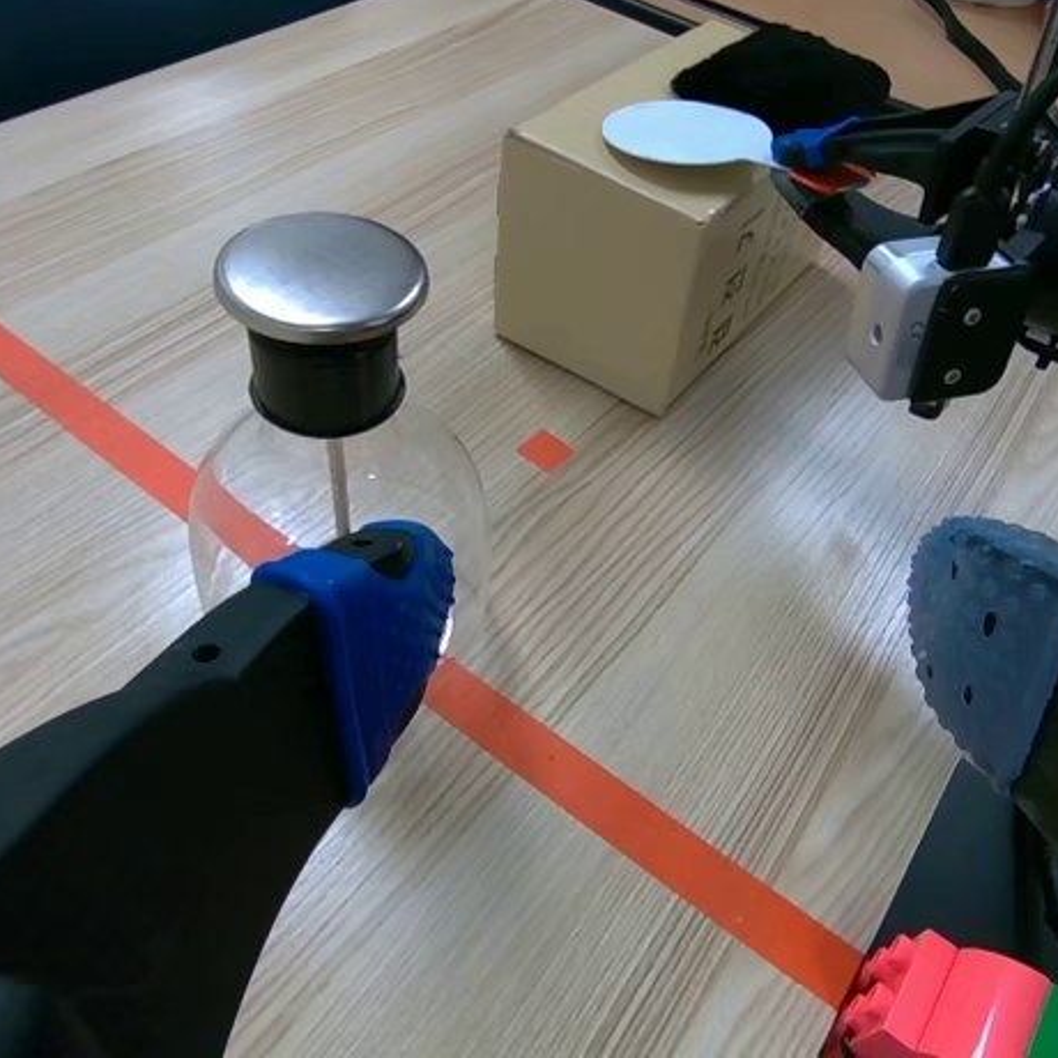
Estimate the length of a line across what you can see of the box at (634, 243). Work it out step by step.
Physical size: about 13.8 cm
Opposite edges: (498, 318), (767, 172)
Apparent size = sqrt((767 - 498)^2 + (318 - 172)^2) = 306 px
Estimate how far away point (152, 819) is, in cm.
7.5
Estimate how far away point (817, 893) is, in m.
0.287
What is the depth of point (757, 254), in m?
0.407
